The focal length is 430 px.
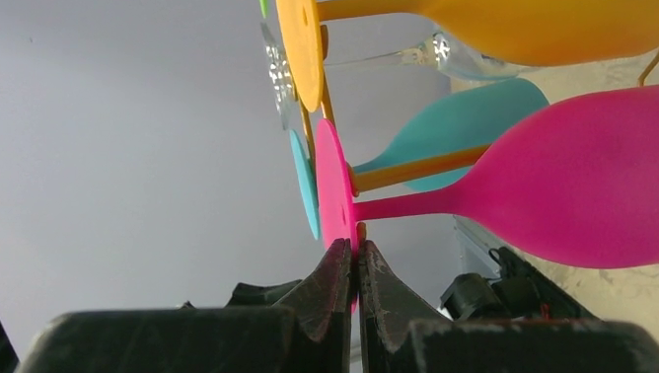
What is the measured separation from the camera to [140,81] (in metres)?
0.755

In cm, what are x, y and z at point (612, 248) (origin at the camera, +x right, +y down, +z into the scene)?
(11.0, 2.4, 15.8)

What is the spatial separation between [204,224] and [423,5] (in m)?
0.760

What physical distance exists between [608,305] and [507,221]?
465 millimetres

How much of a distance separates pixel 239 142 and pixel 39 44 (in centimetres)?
34.7

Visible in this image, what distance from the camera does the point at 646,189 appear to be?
14.8 cm

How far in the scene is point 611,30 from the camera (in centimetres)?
16.6

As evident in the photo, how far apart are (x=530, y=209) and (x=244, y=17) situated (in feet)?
2.276

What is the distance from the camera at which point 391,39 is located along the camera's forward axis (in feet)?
2.557

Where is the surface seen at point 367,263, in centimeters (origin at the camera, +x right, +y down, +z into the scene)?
(1.0, 2.0, 11.3)

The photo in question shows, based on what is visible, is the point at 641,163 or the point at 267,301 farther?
the point at 267,301

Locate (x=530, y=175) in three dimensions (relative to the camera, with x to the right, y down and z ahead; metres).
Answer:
(0.077, -0.004, 0.157)

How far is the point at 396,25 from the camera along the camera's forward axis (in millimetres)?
773

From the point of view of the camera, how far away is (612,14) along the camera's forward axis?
16.2cm

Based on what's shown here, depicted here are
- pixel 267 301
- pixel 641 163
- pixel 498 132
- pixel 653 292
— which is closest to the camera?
pixel 641 163

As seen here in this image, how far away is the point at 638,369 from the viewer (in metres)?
0.029

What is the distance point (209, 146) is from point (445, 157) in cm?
64.1

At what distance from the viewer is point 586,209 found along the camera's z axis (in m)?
0.153

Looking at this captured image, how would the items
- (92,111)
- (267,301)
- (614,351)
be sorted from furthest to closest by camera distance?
(92,111) → (267,301) → (614,351)

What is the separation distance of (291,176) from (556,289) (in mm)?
505

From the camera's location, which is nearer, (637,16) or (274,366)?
(274,366)

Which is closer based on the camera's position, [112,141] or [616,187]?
[616,187]

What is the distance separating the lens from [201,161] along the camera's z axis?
0.816m
